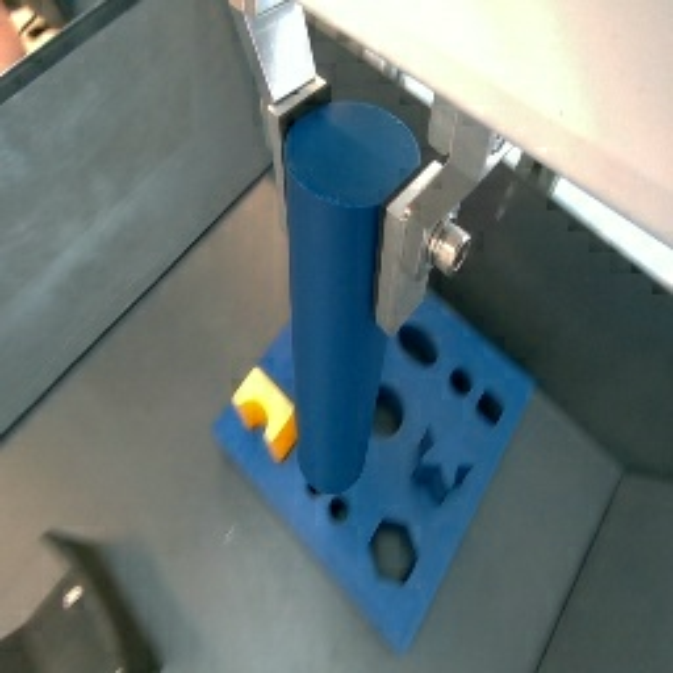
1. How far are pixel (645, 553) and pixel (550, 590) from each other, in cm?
roughly 8.3 centimeters
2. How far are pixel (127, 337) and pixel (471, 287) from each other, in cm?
roughly 41.1 centimeters
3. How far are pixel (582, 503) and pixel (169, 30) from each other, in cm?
roughly 62.2 centimeters
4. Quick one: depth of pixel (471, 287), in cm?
roughly 46.4 centimeters
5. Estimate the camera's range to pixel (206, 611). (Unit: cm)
roughly 39.3 centimeters
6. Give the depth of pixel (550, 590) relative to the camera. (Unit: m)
roughly 0.387 meters
